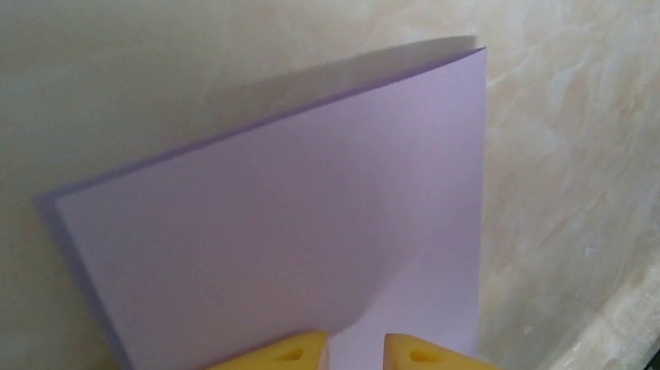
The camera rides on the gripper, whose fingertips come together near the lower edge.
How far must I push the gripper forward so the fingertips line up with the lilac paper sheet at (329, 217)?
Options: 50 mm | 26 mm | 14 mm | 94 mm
14 mm
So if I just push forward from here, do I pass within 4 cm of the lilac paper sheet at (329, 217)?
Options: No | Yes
Yes
